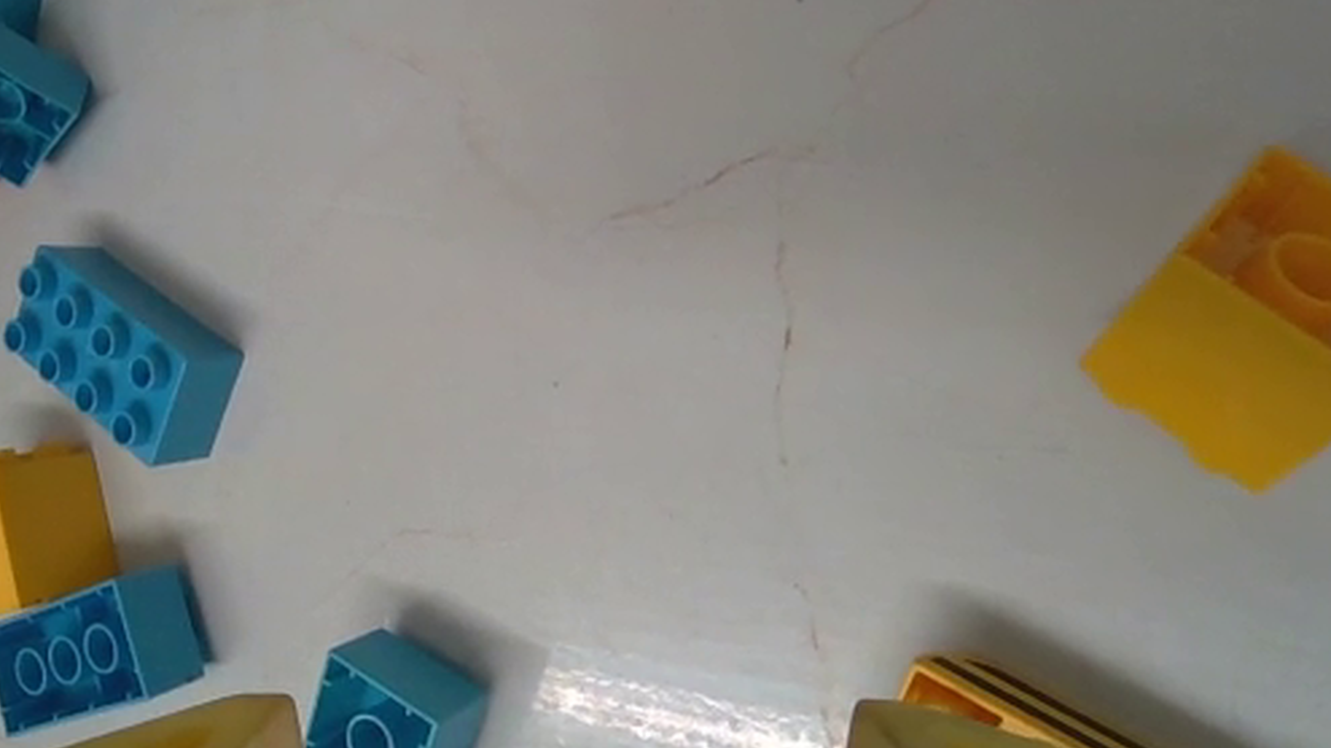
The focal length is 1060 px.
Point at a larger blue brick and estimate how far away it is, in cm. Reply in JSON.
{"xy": [122, 353], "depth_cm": 26.3}
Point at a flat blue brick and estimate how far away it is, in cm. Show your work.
Location: (95, 649)
Opposite edges: (78, 593), (110, 707)
Apparent span = √((110 − 78)² + (707 − 593)²) = 118 px
Real span ≈ 3.1 cm
Distance from the camera = focal length × real span ÷ apparent span = 1060 × 3.1 ÷ 118 = 27.8 cm
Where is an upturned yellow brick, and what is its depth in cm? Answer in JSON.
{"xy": [1270, 316], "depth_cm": 13.6}
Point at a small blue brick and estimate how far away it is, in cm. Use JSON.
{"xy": [396, 730], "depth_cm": 22.7}
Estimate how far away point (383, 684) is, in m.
0.23
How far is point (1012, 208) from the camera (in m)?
0.18
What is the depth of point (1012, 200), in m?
0.18
